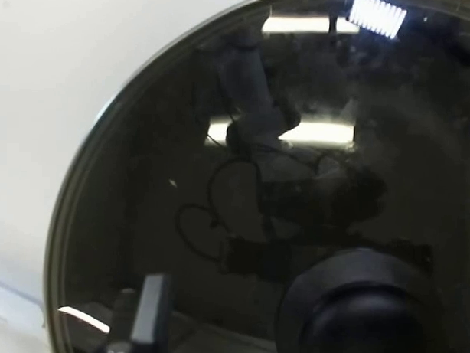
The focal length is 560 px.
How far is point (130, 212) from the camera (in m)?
0.248
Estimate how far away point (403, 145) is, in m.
0.231
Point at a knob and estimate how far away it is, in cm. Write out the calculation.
Position in the image: (368, 339)
Opposite edges: (278, 352), (438, 319)
Size in pixels = √((438 − 278)² + (352 − 319)²) = 163 px
True size ≈ 5.4 cm
Distance from the camera = focal length × true size / size in pixels = 560 × 5.4 / 163 = 18.6 cm
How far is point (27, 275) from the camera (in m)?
0.358
